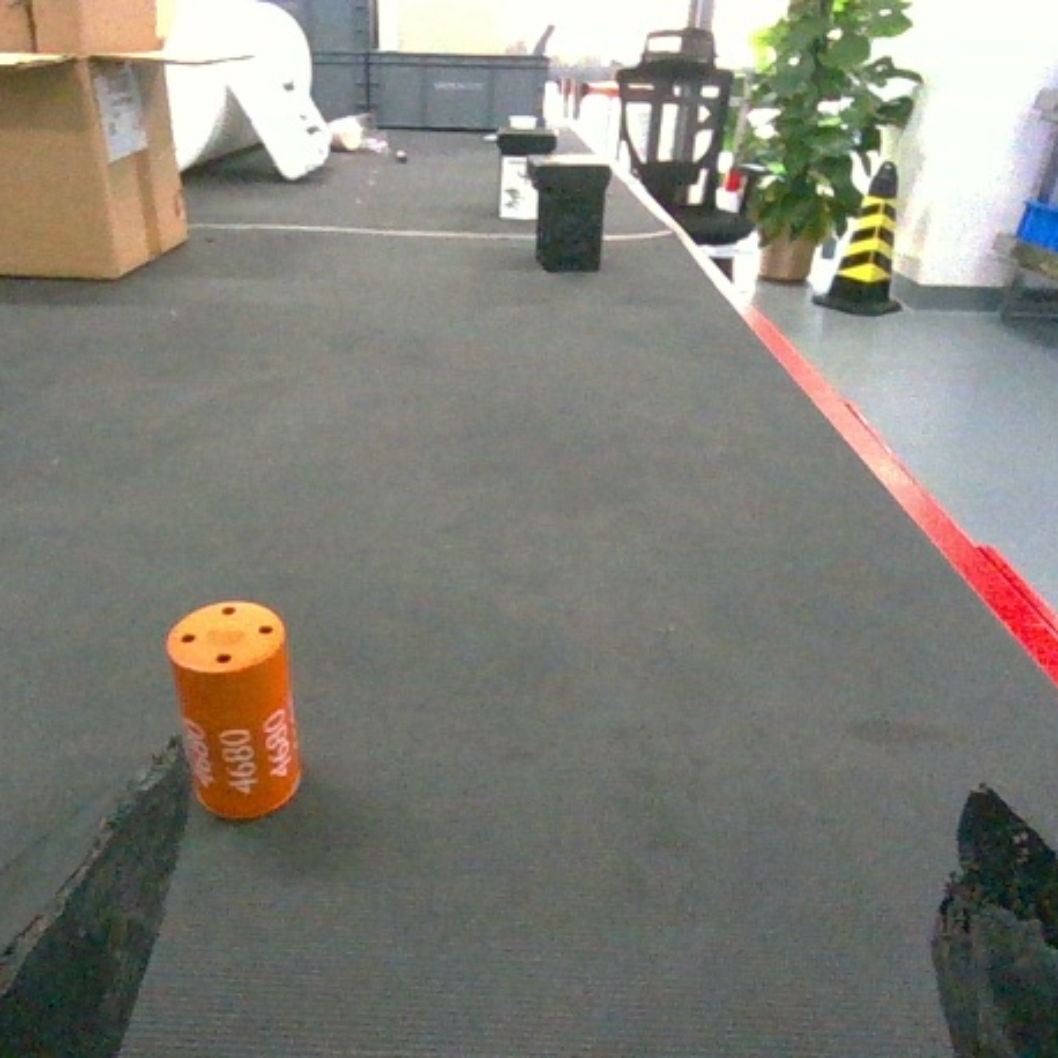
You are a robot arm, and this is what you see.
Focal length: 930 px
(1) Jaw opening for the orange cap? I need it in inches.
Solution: 1.7 inches
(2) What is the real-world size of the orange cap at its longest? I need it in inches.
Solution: 3.5 inches
